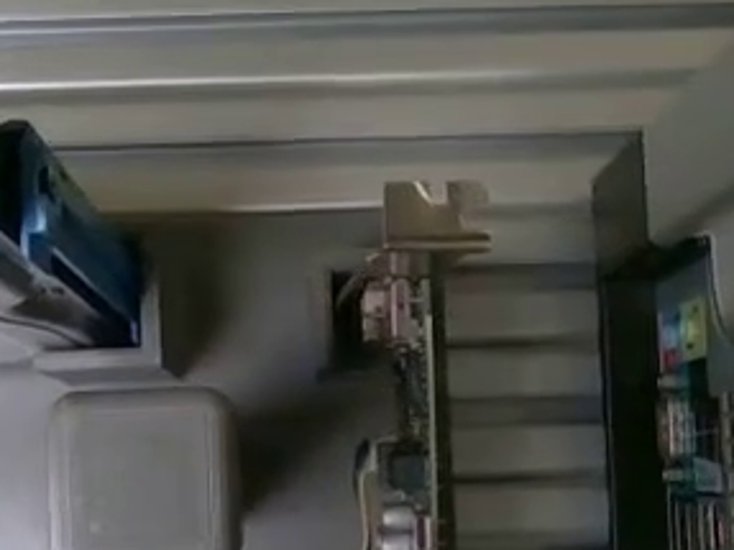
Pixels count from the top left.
Input: Which is the closer of the two, pixel (379,466) or pixel (558,530)? Use a full sentence.
Output: Between pixel (379,466) and pixel (558,530), the one more in the foreground is pixel (379,466).
Input: what's the real distance pixel (367,518) to pixel (379,466)
In mm, please. Use a full sentence.
Output: The segment joining pixel (367,518) and pixel (379,466) has a length of 18mm.
Input: I want to know how far pixel (430,228) is from the camera. In mm, please. Tell me briefly.
Output: The depth at pixel (430,228) is 178mm.
Input: Judging by depth only, is pixel (367,518) nearer to the viewer than pixel (650,287)?
Output: Yes
Input: Pixel (223,492) and pixel (24,300): which is further from the camera? Use a full sentence.
Output: Comparing pixel (223,492) with pixel (24,300), the object at greater depth is pixel (24,300).
Input: I need the actual distance from pixel (24,300) to pixel (650,287), not the on-screen one. In mm, please. Tell me briefly.
Output: The distance of pixel (24,300) from pixel (650,287) is about 173mm.
